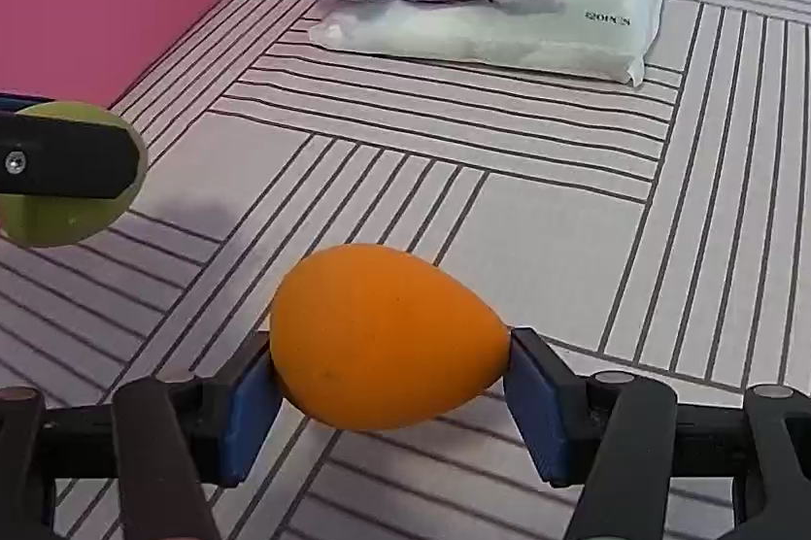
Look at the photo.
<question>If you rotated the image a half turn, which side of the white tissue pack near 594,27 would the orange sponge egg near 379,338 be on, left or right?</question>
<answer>right</answer>
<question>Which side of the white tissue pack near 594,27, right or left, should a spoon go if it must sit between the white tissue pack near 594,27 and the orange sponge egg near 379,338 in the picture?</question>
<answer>left</answer>
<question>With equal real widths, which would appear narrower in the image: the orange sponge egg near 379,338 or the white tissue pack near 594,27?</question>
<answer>the white tissue pack</answer>
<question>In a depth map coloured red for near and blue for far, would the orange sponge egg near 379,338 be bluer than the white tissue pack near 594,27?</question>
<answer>no</answer>
